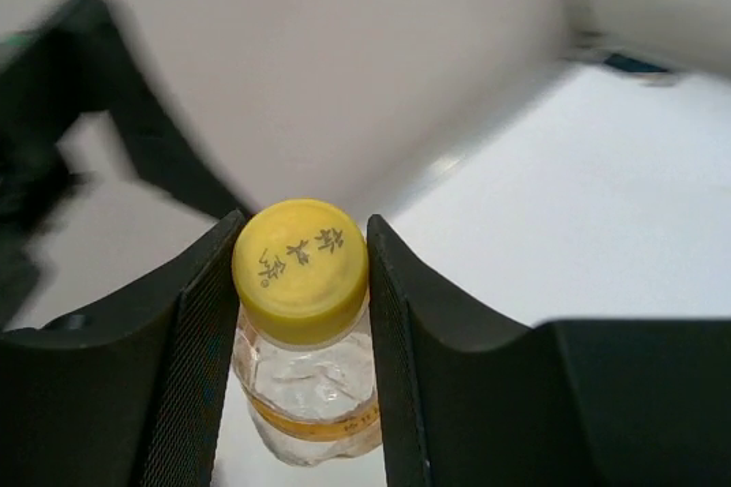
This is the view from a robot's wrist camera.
1. Does the yellow cap measure wider than 0.054 m across? Return a boolean.
False
2. How far back from the lens is the yellow cap (metres)?
It's 0.120 m away.
